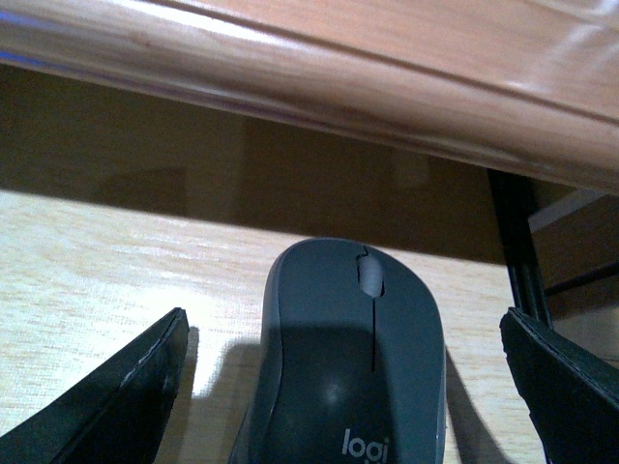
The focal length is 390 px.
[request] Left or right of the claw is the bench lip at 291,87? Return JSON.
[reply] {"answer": "left"}
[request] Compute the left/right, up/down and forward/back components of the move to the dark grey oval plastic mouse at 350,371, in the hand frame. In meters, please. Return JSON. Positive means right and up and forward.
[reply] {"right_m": 0.002, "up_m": -0.006, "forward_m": -0.011}
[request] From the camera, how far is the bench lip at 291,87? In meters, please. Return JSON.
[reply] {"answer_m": 0.082}
